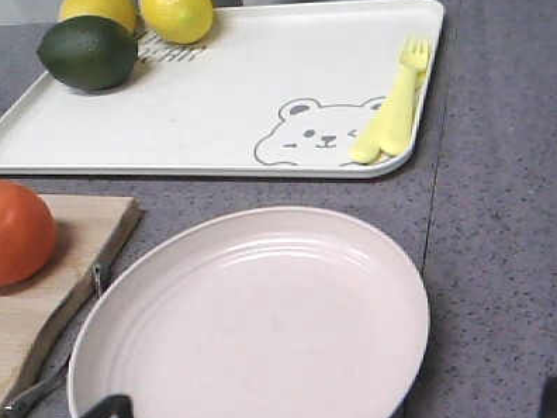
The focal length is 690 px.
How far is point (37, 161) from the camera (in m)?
0.58
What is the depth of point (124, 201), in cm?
49.9
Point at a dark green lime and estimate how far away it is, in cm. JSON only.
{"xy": [87, 52], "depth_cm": 61.1}
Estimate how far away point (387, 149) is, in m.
0.50
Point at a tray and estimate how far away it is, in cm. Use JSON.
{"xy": [284, 78], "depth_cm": 61.5}
